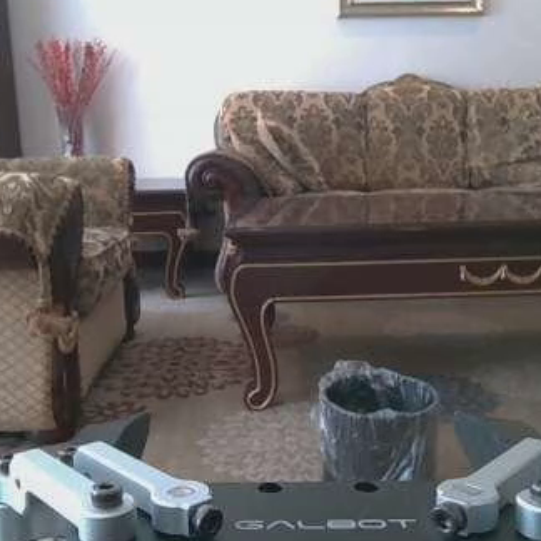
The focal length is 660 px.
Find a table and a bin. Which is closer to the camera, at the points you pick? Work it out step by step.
Table: pixel (518, 246), depth ≈ 170.5 cm
Bin: pixel (374, 428), depth ≈ 112.4 cm
Compare the depths: 112.4 < 170.5
Closer to the camera: bin
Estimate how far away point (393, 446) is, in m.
1.127
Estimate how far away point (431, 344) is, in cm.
229.2
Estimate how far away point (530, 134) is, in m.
3.223
